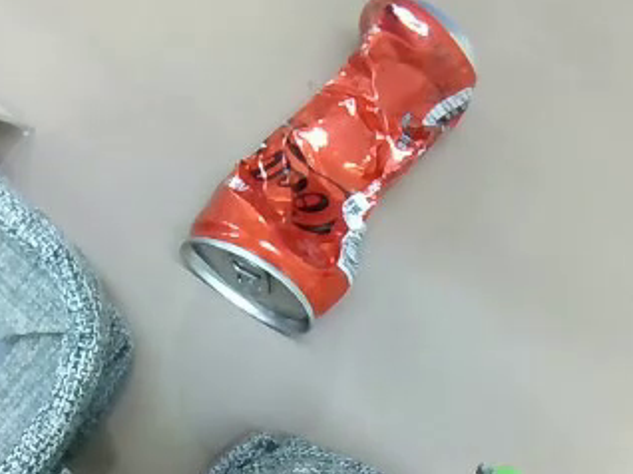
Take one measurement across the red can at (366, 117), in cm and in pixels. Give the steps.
Real size ≈ 13.1 cm
Edge pixels: (237, 305), (438, 13)
Size in the image = √((438 - 237)² + (305 - 13)²) = 354 px
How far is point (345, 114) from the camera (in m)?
0.245
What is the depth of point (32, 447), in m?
0.154
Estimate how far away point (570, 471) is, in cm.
27.5
